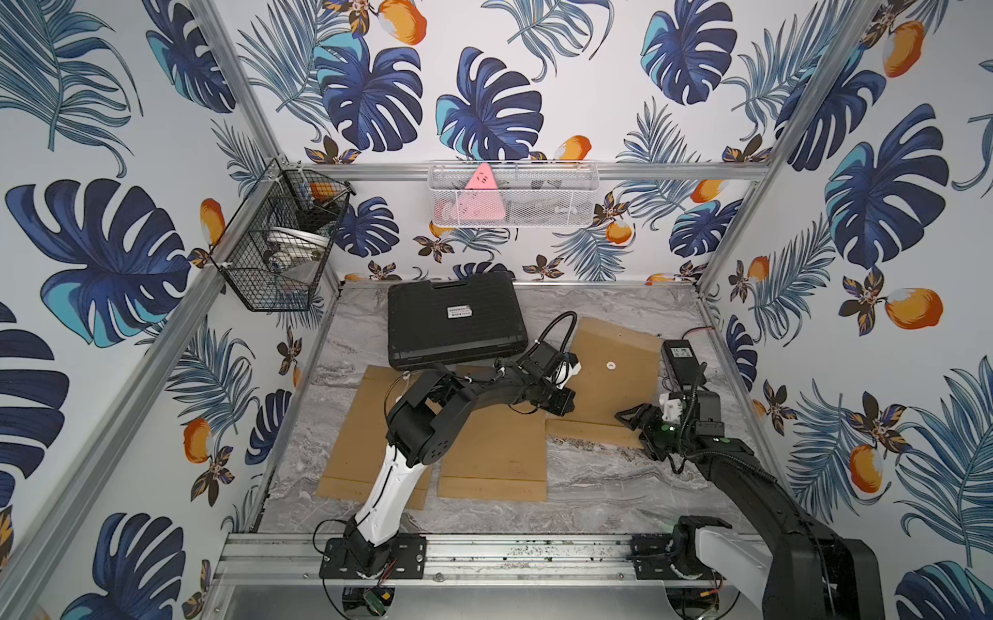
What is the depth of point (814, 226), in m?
0.829
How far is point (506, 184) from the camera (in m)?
0.961
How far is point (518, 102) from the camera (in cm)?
83.5
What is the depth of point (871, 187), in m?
0.697
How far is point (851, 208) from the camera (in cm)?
74.0
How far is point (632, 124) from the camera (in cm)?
88.3
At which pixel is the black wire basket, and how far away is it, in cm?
(270, 254), 85.5 cm
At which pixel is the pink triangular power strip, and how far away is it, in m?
(480, 200), 0.930 m
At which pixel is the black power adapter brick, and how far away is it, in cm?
(687, 369), 102.0 cm
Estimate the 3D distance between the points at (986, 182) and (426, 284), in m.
1.070
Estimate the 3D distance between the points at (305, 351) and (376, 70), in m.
0.748
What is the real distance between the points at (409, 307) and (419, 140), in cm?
42.7
